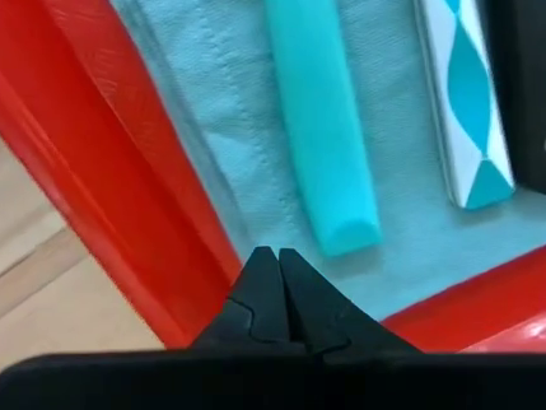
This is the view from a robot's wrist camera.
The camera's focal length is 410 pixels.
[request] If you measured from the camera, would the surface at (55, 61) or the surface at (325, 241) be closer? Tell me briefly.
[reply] The surface at (55, 61), I think.
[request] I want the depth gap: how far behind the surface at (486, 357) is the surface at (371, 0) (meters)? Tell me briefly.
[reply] Roughly 0.068 m.
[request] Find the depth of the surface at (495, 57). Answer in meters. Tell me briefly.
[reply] Somewhere near 0.112 m.
